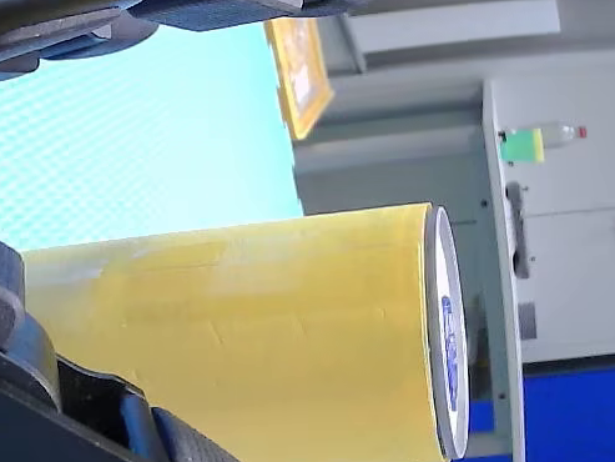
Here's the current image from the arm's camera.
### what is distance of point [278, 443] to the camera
15.7 cm.

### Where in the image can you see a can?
[246, 342]

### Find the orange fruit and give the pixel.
I don't see the orange fruit anywhere in the frame.

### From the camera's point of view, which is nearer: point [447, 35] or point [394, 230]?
Point [394, 230].

